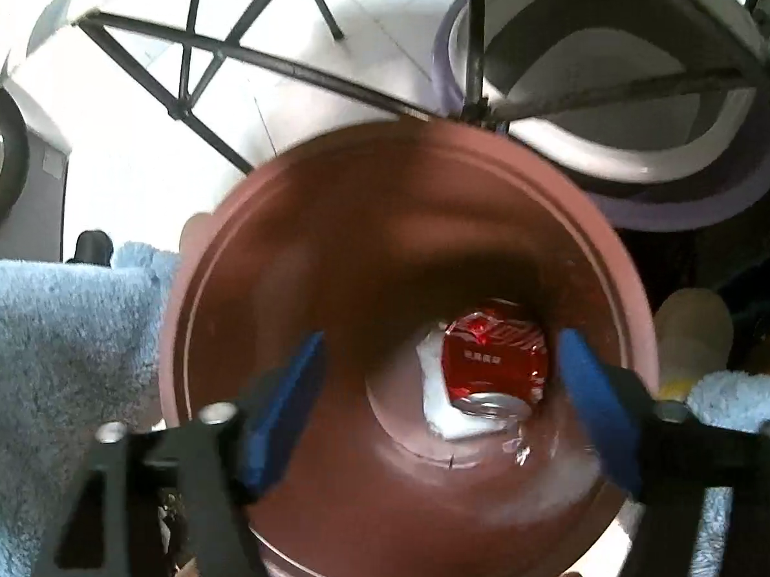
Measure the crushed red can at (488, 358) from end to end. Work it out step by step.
Physical span ≈ 9.0 cm
Edge pixels: (441, 355), (548, 362)
Apparent span = √((548 - 441)² + (362 - 355)²) = 107 px
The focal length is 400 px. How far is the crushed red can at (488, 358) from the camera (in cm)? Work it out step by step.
Depth = focal length × physical span / apparent span = 400 × 9.0 / 107 = 33.6 cm
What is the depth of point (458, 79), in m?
0.391
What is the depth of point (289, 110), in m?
0.697
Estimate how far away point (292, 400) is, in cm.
8.8
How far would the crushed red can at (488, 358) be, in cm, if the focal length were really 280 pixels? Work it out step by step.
Depth = focal length × physical span / apparent span = 280 × 9.0 / 107 = 23.6 cm
